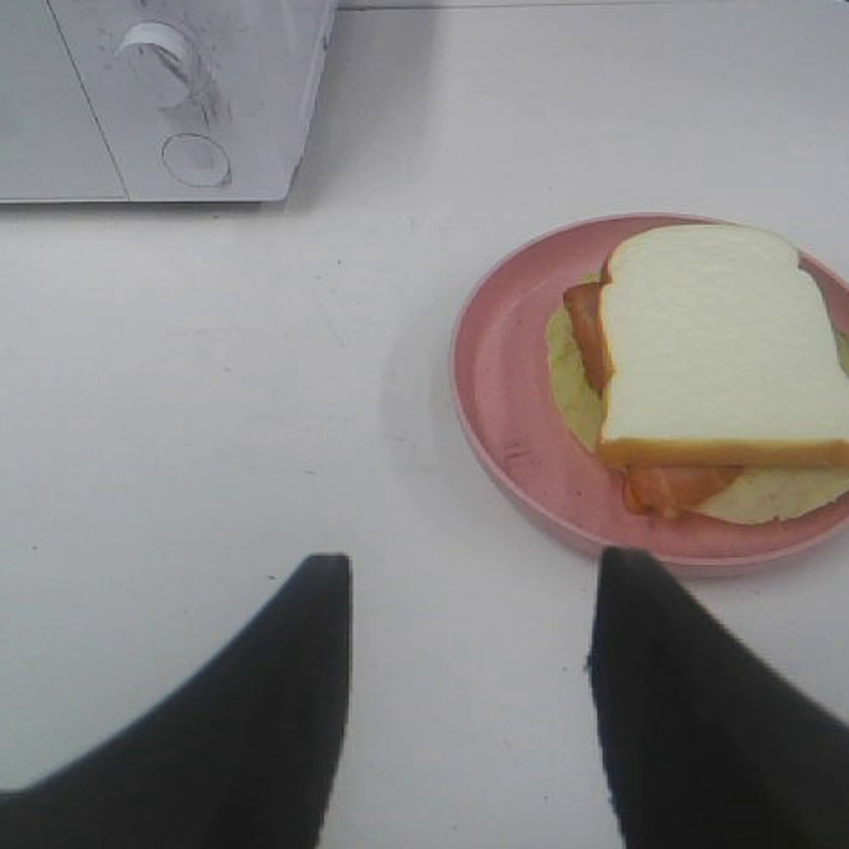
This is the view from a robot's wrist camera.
Seen from the wrist camera, if the gripper carried a box over to the sandwich @ column 714, row 355, which way would the gripper move, left or right?
Answer:
right
If the gripper visits the sandwich @ column 714, row 355 and then comes home, is the outward part of the trip rightward as seen from the wrist camera?
Answer:
yes
